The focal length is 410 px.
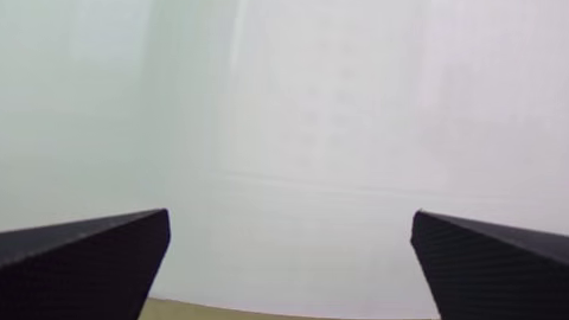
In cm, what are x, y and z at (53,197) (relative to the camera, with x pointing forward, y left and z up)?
(57.0, 36.0, -6.7)

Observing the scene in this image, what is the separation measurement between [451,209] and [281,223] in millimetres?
274

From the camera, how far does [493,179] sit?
24.67 inches

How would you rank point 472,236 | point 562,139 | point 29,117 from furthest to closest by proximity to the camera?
1. point 562,139
2. point 29,117
3. point 472,236

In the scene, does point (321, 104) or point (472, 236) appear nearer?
point (472, 236)

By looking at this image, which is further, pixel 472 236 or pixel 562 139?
pixel 562 139

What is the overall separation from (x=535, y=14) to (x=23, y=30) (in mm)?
854

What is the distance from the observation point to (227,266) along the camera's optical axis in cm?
61.0

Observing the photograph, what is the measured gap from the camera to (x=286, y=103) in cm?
57.6

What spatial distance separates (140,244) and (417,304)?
64.9 cm

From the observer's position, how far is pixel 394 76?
0.582 m

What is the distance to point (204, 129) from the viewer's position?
0.573 metres

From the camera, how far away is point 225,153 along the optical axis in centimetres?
58.1

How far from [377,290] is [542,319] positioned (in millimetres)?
619

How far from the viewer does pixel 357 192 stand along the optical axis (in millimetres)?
608

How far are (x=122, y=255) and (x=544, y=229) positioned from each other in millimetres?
781

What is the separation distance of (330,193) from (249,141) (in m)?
0.141

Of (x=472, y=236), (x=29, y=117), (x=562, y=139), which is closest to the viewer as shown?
(x=472, y=236)

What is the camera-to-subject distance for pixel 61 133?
0.555 m

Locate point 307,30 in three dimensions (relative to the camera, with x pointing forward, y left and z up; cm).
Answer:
(56.0, -3.3, 18.3)

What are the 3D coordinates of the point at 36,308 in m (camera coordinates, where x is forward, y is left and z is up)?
(0.054, 0.039, -0.025)

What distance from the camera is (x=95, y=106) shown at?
55.3 centimetres
